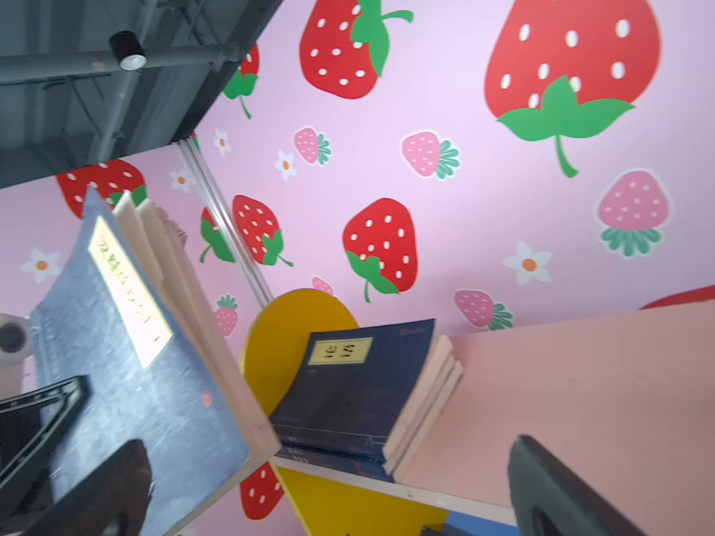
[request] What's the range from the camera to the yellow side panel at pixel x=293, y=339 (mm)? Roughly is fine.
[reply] Roughly 454 millimetres from the viewpoint.
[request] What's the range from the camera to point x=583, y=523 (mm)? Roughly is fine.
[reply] Roughly 73 millimetres from the viewpoint.
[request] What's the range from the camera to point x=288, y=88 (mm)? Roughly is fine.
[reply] Roughly 675 millimetres from the viewpoint.
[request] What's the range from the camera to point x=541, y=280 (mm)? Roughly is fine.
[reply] Roughly 542 millimetres from the viewpoint.
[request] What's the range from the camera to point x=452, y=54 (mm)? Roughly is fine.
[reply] Roughly 486 millimetres from the viewpoint.
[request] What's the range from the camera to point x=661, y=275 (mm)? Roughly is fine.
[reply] Roughly 456 millimetres from the viewpoint.
